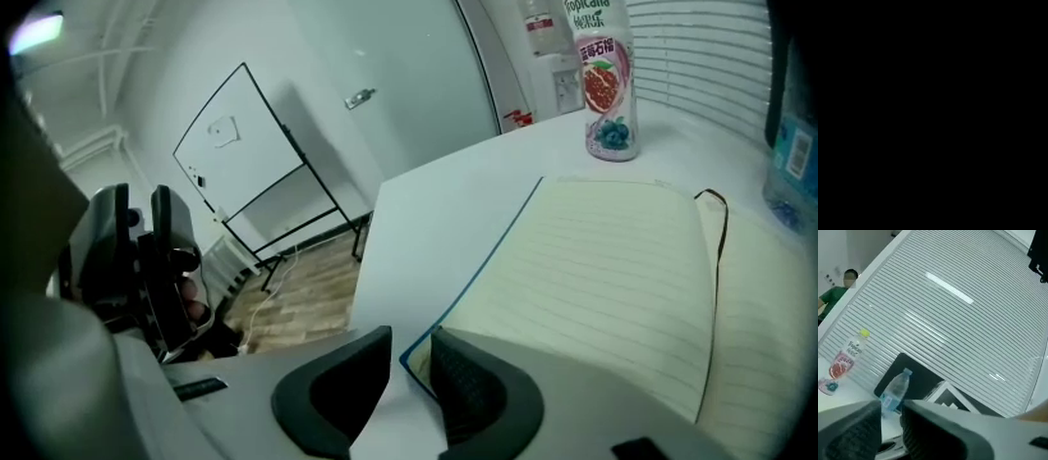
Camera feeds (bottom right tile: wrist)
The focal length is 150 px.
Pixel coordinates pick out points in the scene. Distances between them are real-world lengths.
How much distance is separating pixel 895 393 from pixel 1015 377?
2.481ft

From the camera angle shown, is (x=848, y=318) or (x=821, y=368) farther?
(x=848, y=318)

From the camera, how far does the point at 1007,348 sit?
3.003ft

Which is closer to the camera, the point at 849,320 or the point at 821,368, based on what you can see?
the point at 821,368

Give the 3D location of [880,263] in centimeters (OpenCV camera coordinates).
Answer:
(-28.5, -47.7, 73.8)

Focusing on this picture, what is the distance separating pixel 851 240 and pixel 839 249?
29.8 centimetres

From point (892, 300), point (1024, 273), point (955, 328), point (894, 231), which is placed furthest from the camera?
point (894, 231)

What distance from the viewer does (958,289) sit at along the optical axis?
34.76 inches

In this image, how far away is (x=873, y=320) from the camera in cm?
71.4

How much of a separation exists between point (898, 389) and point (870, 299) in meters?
0.510

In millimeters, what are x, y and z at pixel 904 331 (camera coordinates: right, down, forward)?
(-147, -68, 754)

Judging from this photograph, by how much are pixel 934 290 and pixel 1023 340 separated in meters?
0.666

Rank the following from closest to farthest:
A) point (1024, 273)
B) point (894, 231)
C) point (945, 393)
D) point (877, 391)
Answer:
point (945, 393), point (877, 391), point (1024, 273), point (894, 231)

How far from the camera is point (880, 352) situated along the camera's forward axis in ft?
2.315

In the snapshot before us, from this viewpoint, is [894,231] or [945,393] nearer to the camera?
[945,393]

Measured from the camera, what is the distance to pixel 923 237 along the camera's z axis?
88.4cm

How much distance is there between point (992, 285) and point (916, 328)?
60.8cm

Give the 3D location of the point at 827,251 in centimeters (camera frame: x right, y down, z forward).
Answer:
(-137.4, -129.0, 140.2)

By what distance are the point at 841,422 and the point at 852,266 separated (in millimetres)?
2952

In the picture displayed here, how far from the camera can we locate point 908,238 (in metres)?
0.846

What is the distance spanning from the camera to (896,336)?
739mm

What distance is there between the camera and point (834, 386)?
34.0 cm

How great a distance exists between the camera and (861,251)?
7.079ft
